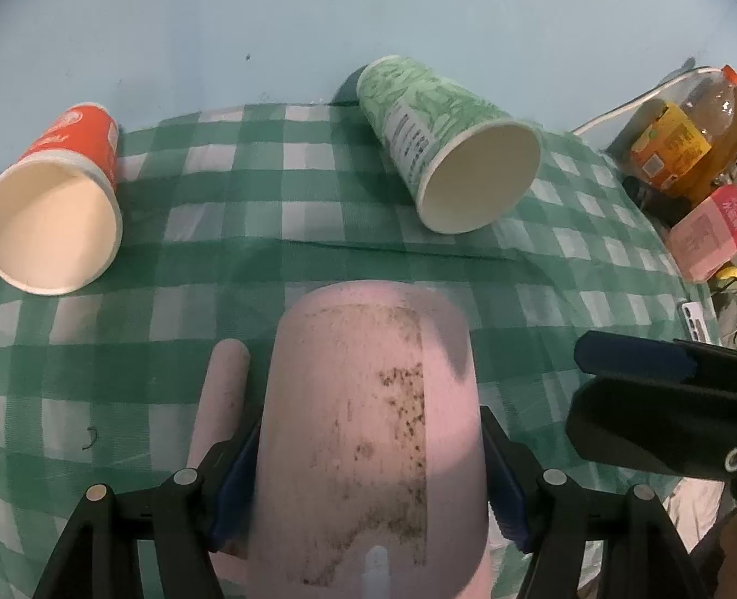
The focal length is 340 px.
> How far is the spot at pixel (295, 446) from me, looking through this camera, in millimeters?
Roughly 72 millimeters.
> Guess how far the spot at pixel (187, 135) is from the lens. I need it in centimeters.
The depth is 20.2 centimeters.
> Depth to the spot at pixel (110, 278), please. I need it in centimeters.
14.4 centimeters, roughly.
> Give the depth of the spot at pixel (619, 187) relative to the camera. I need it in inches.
12.5 inches or so.
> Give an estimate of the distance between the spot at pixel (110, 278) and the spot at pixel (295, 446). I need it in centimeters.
It comes to 15.2 centimeters.
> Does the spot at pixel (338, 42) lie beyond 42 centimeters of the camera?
No
